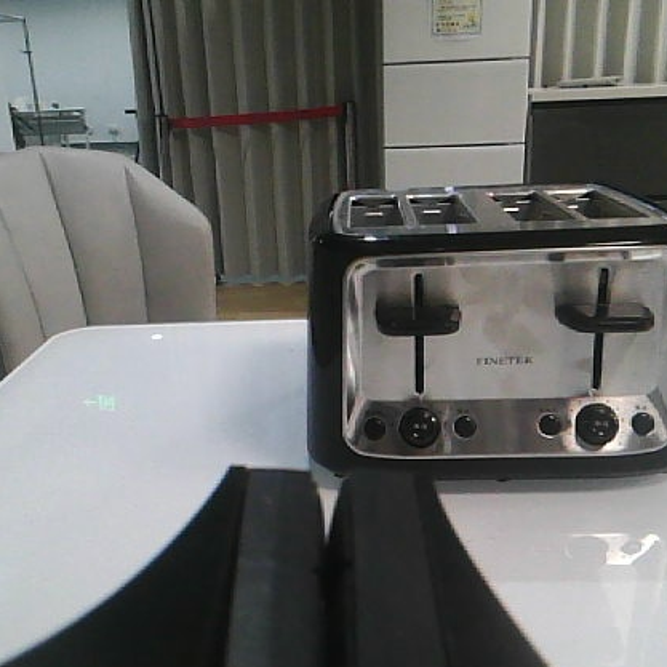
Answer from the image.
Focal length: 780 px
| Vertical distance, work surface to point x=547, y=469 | 0.018 m |
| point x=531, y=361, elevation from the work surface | 0.089 m |
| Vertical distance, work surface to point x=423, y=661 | 0.212 m |
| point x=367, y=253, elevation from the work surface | 0.163 m |
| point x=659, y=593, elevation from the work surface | 0.000 m |
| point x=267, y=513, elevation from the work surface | 0.211 m |
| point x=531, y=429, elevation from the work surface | 0.045 m |
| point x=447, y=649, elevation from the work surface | 0.212 m |
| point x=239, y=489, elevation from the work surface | 0.211 m |
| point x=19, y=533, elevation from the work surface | 0.000 m |
